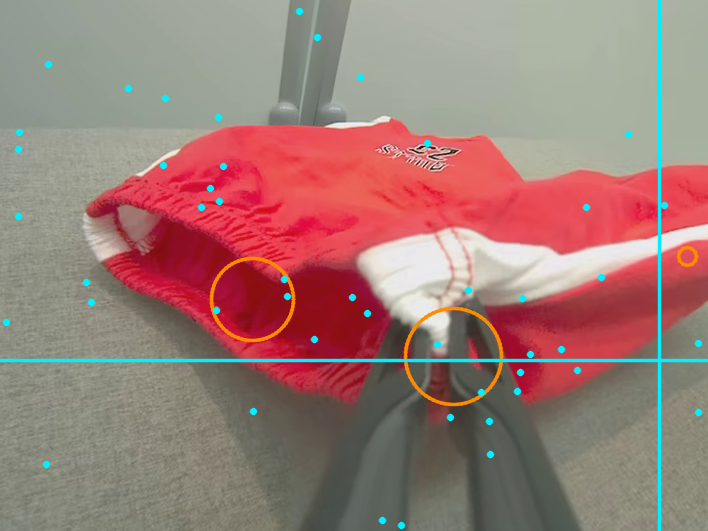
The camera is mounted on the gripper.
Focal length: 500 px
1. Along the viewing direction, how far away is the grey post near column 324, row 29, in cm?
The grey post near column 324, row 29 has a depth from the camera of 65.7 cm.
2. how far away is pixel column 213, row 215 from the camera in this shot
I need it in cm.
The depth of pixel column 213, row 215 is 20.5 cm.
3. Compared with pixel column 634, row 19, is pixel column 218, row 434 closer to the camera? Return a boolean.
True
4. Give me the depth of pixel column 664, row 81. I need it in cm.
Looking through the camera, pixel column 664, row 81 is about 87.0 cm away.
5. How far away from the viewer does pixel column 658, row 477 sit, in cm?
Along the camera's viewing axis, pixel column 658, row 477 is 20.7 cm out.
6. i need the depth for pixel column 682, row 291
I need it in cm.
In camera coordinates, pixel column 682, row 291 has a depth of 15.1 cm.
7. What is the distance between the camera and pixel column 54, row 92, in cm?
Pixel column 54, row 92 lies at roughly 58.7 cm from the camera.
